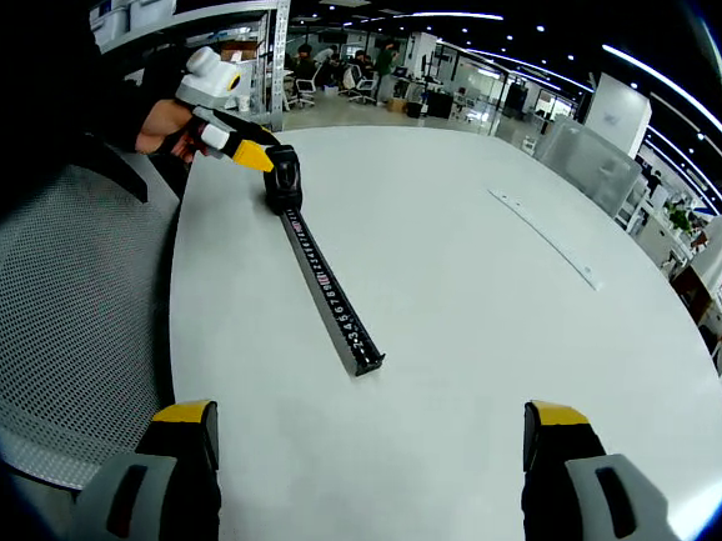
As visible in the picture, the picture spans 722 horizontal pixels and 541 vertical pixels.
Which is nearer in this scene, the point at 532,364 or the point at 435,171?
the point at 532,364

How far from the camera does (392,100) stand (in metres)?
4.08

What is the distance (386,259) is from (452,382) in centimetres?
16.2

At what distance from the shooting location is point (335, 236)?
0.33 meters

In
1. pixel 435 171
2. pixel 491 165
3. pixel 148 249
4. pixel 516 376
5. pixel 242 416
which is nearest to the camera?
pixel 242 416

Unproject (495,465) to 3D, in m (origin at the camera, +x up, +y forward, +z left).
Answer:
(-0.162, 0.156, -0.113)

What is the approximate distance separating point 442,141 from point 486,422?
783mm

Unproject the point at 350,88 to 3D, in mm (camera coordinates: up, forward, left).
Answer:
(3695, 4444, 219)

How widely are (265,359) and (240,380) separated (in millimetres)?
30

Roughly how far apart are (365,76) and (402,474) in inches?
233.53

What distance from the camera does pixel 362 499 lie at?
13.8 cm

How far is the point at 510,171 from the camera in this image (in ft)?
2.15

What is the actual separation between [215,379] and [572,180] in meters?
1.24

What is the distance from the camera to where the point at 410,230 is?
362mm

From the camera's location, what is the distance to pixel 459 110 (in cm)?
441.4

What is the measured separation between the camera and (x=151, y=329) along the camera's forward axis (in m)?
0.22

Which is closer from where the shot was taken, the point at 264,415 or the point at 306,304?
the point at 264,415

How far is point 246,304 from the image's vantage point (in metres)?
0.25

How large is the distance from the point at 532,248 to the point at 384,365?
13.38 inches

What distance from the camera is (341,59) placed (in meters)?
4.33

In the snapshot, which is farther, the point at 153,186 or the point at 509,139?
the point at 509,139

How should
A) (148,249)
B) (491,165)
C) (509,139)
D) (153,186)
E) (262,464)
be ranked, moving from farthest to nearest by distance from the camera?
(509,139)
(491,165)
(153,186)
(148,249)
(262,464)

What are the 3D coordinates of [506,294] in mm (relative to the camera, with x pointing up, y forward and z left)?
(-28, 298, -183)
